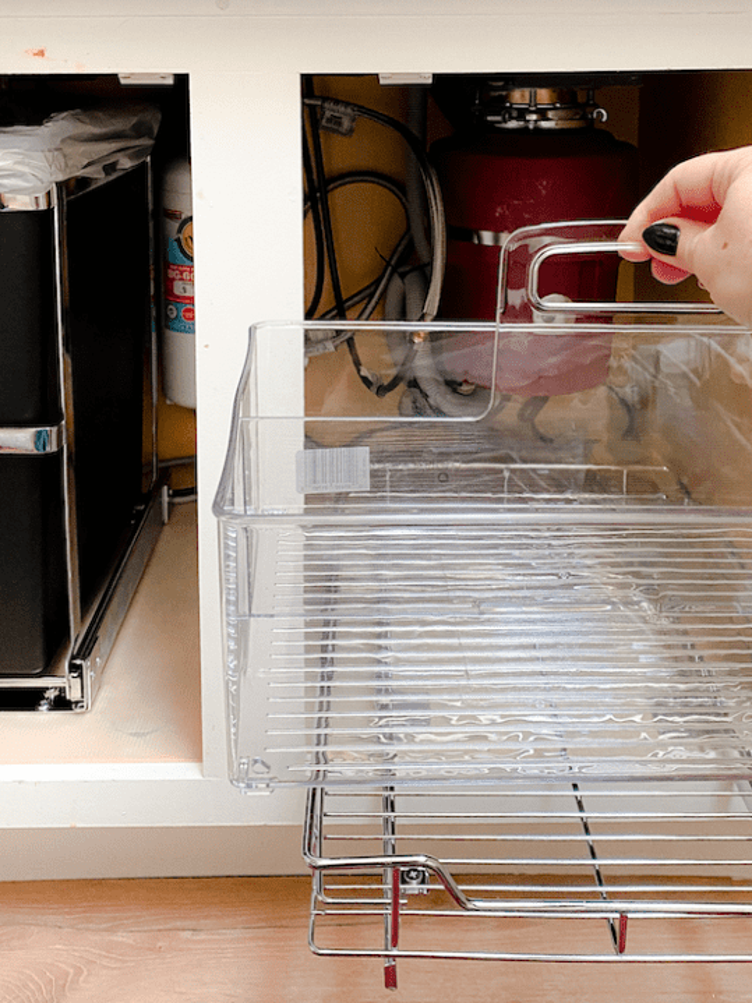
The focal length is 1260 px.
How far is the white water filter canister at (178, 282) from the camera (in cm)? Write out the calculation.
Edges: (176, 160), (179, 405)
True span ≈ 22.9 cm
Span in the image = √((179 − 176)² + (405 − 160)²) = 245 px
Distance from the camera = focal length × true span ÷ span in the image = 1260 × 22.9 ÷ 245 = 117.8 cm
